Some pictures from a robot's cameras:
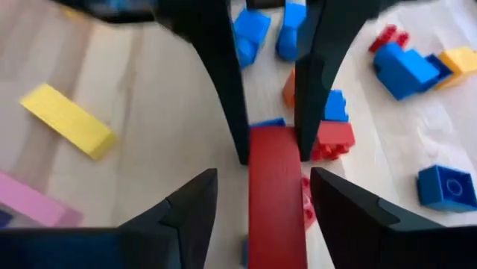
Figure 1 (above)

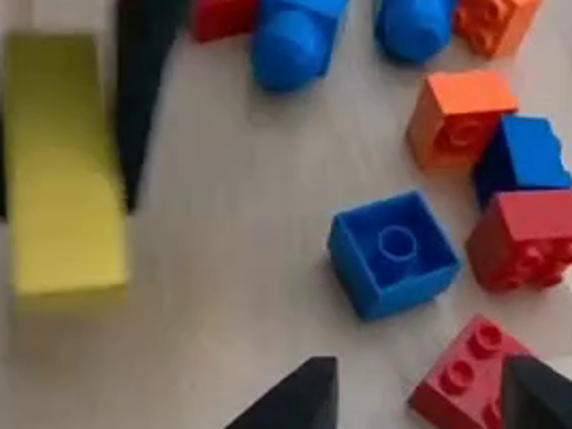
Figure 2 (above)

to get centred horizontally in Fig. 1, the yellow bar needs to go right.
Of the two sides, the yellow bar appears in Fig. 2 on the left.
